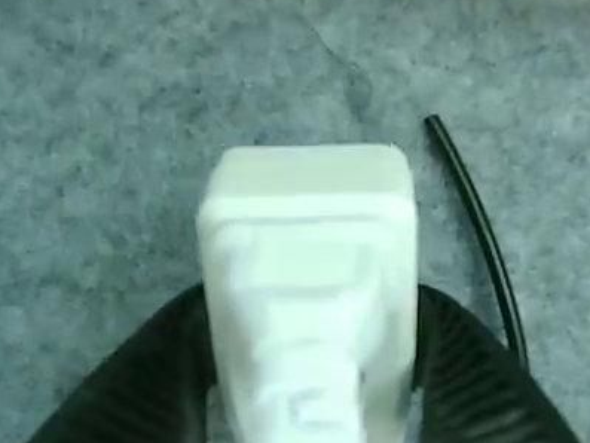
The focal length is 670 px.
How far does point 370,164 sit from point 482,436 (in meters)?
0.040

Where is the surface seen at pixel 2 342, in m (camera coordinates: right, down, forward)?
(-0.055, 0.023, 0.134)

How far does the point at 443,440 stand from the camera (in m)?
0.087

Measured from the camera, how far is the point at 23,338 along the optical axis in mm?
134

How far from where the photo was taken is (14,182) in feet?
0.447

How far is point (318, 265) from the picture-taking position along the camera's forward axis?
0.094m

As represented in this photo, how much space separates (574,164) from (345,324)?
0.078m

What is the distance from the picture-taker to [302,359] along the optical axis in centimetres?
9.2

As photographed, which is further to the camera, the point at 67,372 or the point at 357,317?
the point at 67,372

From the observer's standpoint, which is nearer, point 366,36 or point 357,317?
point 357,317

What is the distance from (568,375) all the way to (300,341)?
0.244 feet

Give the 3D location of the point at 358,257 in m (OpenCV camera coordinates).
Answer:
(0.009, 0.005, 0.095)

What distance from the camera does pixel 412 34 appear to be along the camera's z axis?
0.471 ft

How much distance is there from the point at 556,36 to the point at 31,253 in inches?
4.73

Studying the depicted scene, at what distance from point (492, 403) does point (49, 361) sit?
84 mm

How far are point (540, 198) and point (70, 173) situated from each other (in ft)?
0.322

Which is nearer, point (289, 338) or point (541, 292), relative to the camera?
point (289, 338)

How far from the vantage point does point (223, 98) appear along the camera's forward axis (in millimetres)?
140

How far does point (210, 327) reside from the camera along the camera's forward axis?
11.0 centimetres

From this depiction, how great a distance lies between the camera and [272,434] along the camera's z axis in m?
0.085

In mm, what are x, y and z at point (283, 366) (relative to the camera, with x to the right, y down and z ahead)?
(-2, 19, 91)
